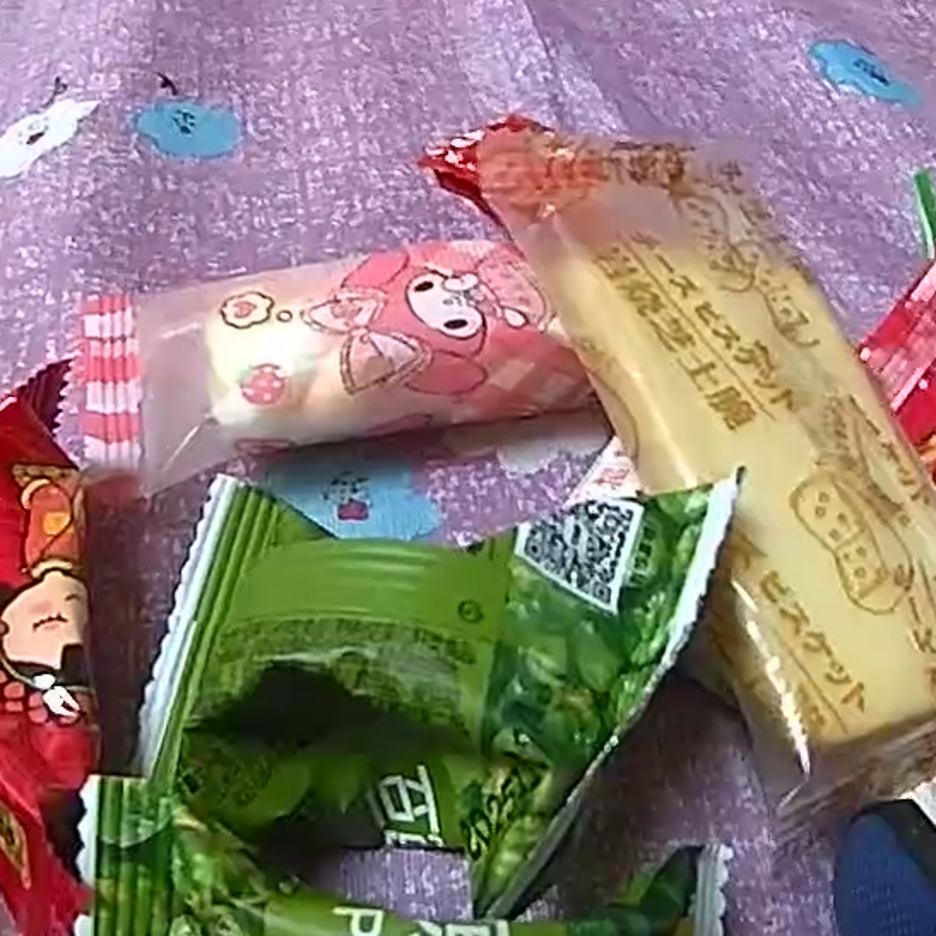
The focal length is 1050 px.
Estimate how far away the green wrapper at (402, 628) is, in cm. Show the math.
Actual size ≈ 4.6 cm
Edges: (189, 558), (642, 708)
Size in the image = √((642 - 189)² + (708 - 558)²) = 477 px
Distance from the camera = focal length · actual size / size in the image = 1050 · 4.6 / 477 = 10.1 cm
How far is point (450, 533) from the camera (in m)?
0.137
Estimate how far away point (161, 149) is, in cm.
18.4
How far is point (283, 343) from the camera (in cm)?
13.5
